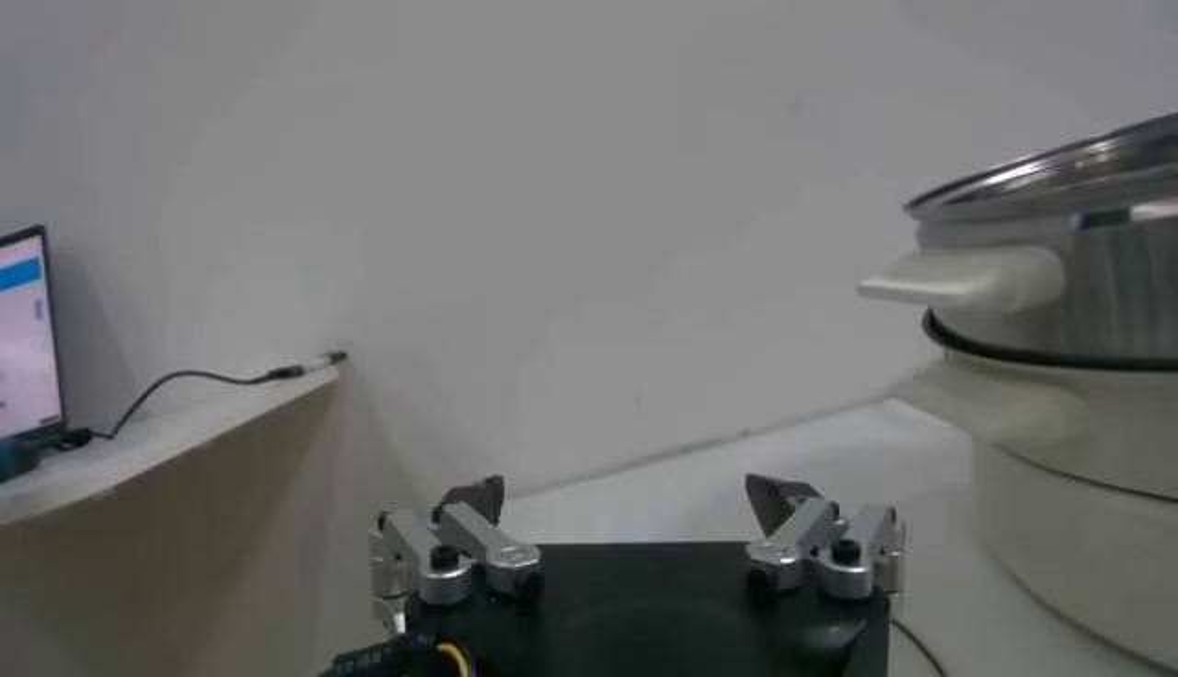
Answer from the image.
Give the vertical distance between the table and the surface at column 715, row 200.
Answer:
It's 25.3 centimeters up.
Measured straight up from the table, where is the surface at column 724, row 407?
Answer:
Its height is 3.4 centimeters.
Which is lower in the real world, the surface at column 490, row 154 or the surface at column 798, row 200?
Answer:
The surface at column 798, row 200 is lower.
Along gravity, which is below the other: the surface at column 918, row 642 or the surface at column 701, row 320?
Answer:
It's the surface at column 918, row 642.
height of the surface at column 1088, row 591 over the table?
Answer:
Its height is 3.4 centimeters.
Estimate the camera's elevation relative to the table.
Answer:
The camera is at 25.1 centimeters.
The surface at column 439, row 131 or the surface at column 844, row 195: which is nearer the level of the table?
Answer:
It's the surface at column 844, row 195.
